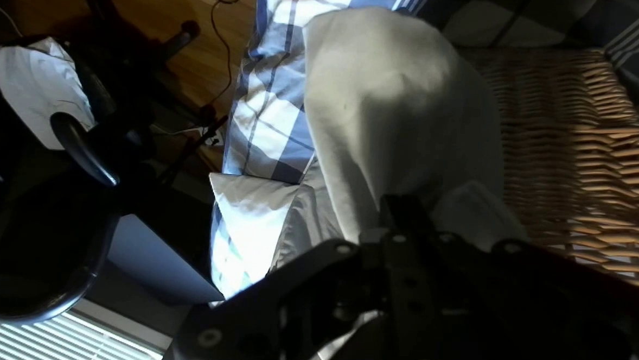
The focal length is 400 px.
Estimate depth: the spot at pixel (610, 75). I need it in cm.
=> Approximately 52 centimetres.
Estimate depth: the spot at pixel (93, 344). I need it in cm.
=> Approximately 150 centimetres.
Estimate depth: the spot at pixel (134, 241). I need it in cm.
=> Approximately 137 centimetres.
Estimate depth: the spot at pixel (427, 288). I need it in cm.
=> Approximately 10 centimetres.
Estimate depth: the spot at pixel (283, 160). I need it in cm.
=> Approximately 87 centimetres.
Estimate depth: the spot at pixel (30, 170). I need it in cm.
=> Approximately 168 centimetres.
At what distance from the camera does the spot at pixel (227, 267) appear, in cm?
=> The depth is 130 centimetres.
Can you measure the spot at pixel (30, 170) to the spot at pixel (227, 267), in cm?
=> 104 centimetres or so.
